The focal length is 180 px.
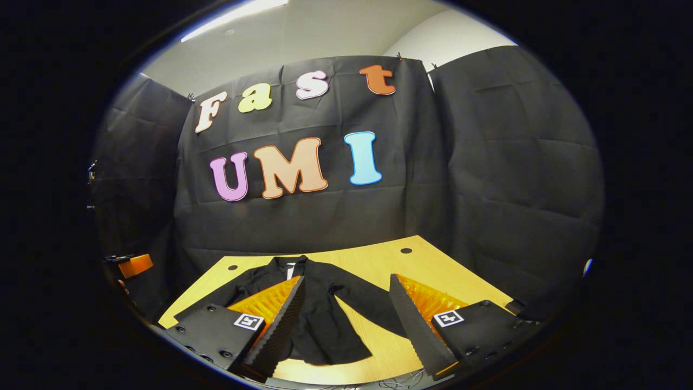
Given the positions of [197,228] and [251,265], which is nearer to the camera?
[251,265]

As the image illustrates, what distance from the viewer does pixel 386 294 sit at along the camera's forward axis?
484 millimetres

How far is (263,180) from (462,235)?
121.1 centimetres

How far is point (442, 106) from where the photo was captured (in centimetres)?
79.0

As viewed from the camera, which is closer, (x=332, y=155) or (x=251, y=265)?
(x=251, y=265)

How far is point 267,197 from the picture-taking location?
88.5cm

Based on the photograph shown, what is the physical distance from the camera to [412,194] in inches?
35.09

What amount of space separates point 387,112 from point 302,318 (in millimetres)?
1088

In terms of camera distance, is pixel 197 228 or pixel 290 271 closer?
pixel 290 271

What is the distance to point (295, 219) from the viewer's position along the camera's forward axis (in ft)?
2.992

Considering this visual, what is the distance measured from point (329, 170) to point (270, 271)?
0.600 m

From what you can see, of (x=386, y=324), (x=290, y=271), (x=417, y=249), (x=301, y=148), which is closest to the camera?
(x=386, y=324)

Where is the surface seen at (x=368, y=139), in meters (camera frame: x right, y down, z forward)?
(0.133, -0.420, 0.835)

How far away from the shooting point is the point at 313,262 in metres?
0.713

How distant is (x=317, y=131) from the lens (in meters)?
0.823

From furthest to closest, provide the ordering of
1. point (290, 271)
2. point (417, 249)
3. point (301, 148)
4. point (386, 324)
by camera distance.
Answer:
point (301, 148), point (417, 249), point (290, 271), point (386, 324)

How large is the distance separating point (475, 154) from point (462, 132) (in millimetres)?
157

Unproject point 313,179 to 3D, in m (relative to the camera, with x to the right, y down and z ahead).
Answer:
(-0.148, -0.189, 0.873)

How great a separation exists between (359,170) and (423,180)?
34.8 cm

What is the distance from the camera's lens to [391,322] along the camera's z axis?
0.361 meters

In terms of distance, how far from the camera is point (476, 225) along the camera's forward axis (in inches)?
31.66

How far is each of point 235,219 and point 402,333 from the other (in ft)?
3.339

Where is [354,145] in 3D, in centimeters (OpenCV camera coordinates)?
(6.1, -38.1, 84.3)
